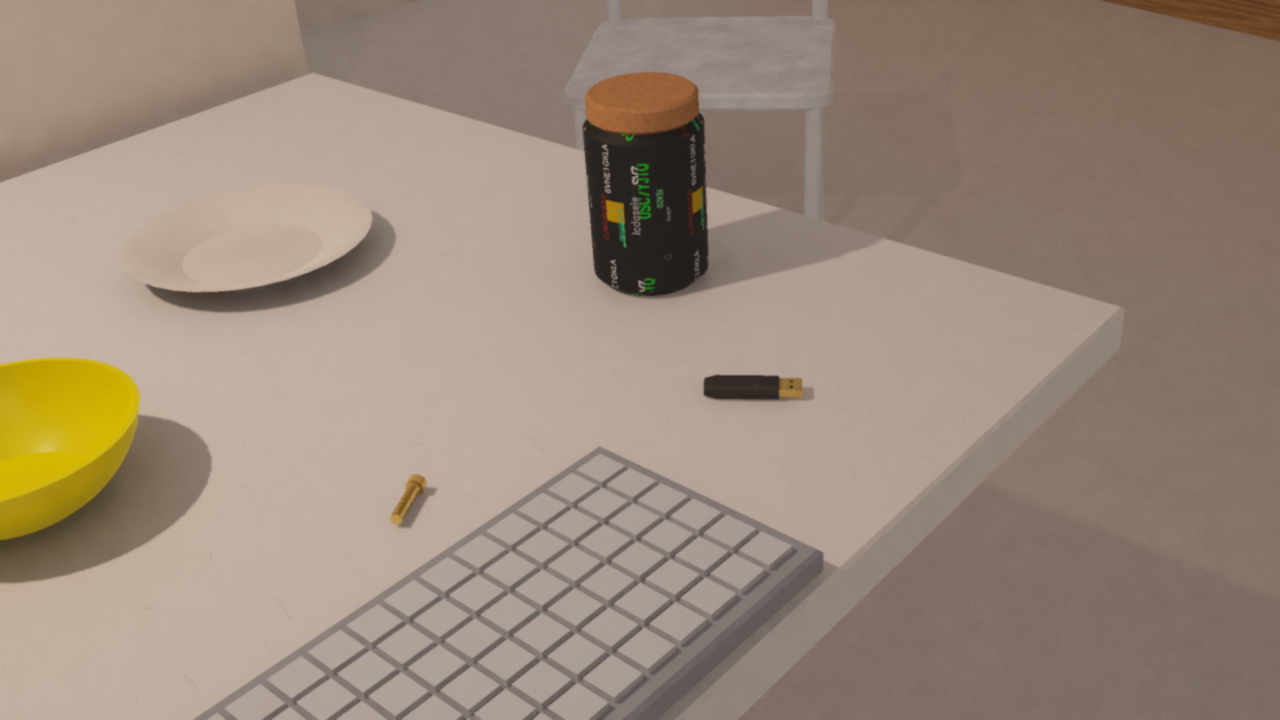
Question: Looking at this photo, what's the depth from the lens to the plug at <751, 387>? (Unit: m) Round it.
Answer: 0.7

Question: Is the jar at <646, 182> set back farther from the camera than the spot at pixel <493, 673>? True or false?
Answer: true

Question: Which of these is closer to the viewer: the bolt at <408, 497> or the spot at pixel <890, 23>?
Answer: bolt at <408, 497>

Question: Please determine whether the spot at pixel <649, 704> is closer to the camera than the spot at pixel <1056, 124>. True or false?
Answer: true

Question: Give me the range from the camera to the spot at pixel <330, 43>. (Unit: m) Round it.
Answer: 4.0

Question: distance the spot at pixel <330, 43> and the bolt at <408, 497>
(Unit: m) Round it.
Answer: 3.6

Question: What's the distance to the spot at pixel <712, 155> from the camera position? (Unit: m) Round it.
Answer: 3.1

